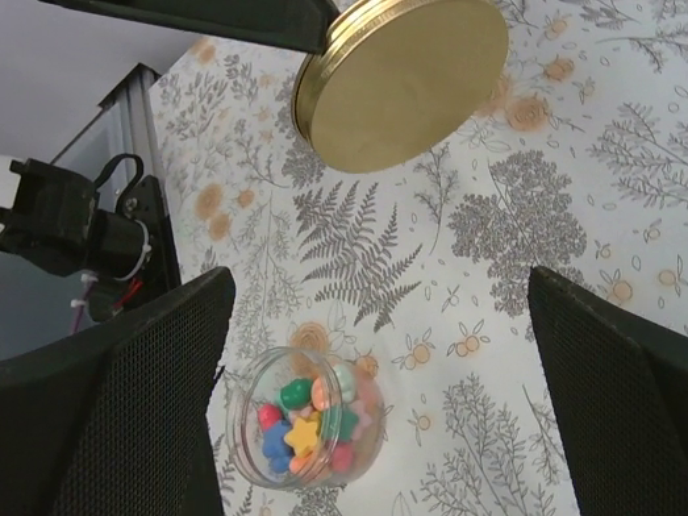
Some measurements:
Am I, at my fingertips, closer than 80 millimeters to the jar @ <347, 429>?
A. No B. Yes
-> A. No
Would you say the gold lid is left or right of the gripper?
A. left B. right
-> B. right
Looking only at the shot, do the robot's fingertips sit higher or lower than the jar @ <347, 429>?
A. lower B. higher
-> B. higher
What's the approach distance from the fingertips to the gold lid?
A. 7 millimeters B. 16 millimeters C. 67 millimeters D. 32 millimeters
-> C. 67 millimeters
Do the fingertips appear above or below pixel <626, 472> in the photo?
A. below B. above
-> B. above
